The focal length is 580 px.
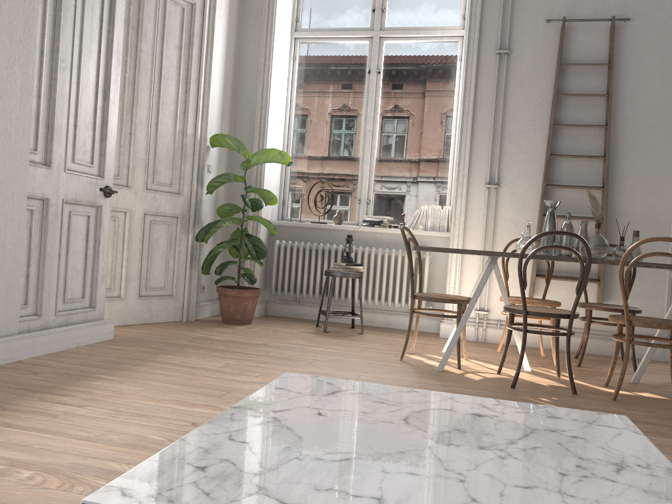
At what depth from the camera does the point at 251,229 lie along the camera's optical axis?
5.56 metres

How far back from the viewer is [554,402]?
3.09 metres

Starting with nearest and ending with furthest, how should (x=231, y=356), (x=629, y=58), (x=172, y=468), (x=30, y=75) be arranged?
1. (x=172, y=468)
2. (x=30, y=75)
3. (x=231, y=356)
4. (x=629, y=58)

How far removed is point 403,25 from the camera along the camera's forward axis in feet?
18.9

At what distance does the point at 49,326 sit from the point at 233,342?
1.22 metres

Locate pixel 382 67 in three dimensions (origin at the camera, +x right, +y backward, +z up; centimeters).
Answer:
(46, -579, 189)

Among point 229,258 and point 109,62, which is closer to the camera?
point 109,62

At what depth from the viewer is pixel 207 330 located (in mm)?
4591

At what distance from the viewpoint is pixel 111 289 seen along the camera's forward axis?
14.5 ft

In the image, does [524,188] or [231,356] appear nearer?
[231,356]

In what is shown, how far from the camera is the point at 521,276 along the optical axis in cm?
335

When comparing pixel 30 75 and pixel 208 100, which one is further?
pixel 208 100

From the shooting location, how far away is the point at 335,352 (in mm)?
4071

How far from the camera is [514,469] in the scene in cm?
97

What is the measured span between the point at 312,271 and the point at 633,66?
3.26 m

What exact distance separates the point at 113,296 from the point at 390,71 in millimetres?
3388

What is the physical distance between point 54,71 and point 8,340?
1516 mm

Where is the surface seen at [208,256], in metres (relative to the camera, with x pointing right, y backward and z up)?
(-1.12, -5.09, 0.01)

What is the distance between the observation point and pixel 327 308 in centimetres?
495

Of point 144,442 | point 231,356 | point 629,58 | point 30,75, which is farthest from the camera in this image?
point 629,58

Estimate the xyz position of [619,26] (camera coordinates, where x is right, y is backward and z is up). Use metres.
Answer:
(2.36, -4.83, 1.91)

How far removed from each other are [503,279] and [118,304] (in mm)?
3184

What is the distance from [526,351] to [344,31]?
355cm
